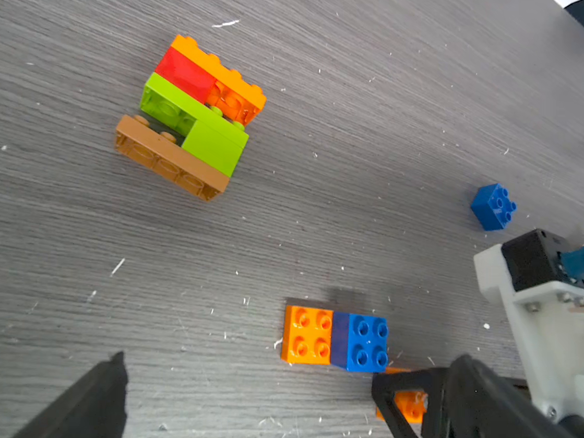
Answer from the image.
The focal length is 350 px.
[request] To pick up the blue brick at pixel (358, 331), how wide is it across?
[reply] Measured across, the blue brick at pixel (358, 331) comes to 3.7 cm.
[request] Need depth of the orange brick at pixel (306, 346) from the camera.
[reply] The range from the camera to the orange brick at pixel (306, 346) is 22.2 cm.
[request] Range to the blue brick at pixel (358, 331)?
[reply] The blue brick at pixel (358, 331) appears at a camera distance of 22.0 cm.
